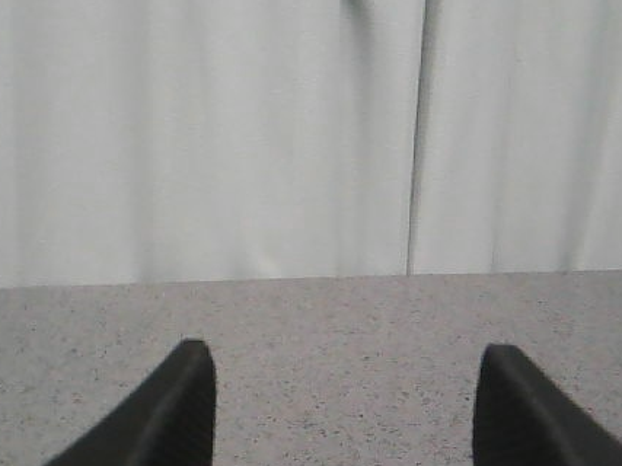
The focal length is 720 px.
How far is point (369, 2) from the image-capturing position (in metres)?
0.632

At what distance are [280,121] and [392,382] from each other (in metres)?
0.257

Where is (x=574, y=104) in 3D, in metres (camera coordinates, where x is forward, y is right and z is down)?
(0.716, 0.270, -0.132)

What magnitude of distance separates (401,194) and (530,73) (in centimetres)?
18.2

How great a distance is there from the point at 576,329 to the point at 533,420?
0.574 metres

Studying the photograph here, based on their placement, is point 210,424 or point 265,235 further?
point 265,235

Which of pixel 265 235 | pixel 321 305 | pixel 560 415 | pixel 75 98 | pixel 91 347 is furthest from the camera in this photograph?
pixel 265 235

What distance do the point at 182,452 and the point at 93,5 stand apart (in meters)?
0.549

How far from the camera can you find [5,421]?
458 millimetres

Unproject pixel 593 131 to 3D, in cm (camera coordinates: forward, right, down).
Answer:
(72.4, 29.2, -10.4)

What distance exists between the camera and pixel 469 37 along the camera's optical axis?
647mm

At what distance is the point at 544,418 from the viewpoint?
89 millimetres

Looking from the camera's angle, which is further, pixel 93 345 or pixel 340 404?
pixel 93 345

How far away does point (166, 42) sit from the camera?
61.8cm

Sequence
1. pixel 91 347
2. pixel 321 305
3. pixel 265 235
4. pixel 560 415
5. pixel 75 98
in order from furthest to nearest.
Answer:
pixel 265 235 > pixel 321 305 > pixel 75 98 > pixel 91 347 > pixel 560 415

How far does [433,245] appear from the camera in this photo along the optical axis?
715 millimetres

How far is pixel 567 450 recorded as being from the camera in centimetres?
8.2

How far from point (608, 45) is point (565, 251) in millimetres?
219

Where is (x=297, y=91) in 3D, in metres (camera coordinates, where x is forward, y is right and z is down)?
(0.637, -0.012, -0.127)

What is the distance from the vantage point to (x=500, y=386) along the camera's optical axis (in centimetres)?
10.1

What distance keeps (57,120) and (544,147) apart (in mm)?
466

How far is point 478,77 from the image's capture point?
2.181 feet

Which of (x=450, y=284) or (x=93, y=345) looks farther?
(x=450, y=284)
